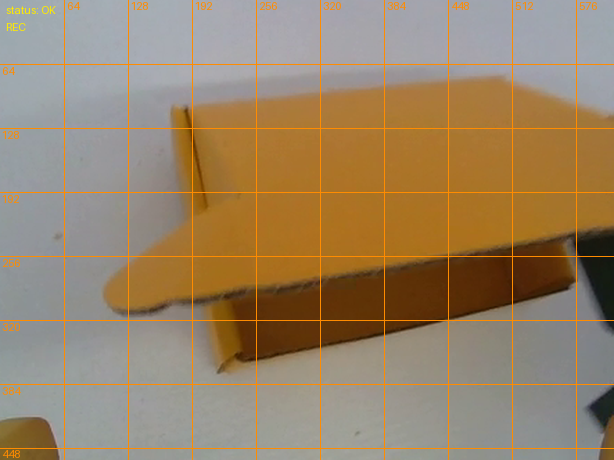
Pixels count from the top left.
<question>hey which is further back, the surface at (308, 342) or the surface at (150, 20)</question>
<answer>the surface at (150, 20)</answer>
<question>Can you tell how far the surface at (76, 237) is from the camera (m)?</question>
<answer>~0.230 meters</answer>
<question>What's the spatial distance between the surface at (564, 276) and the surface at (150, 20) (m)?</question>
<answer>~0.235 meters</answer>
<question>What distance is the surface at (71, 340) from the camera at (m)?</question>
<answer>~0.216 meters</answer>
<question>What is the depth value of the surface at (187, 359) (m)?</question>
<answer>~0.222 meters</answer>
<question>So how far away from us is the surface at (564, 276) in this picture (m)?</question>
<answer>~0.248 meters</answer>
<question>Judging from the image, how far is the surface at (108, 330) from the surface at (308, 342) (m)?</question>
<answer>~0.083 meters</answer>
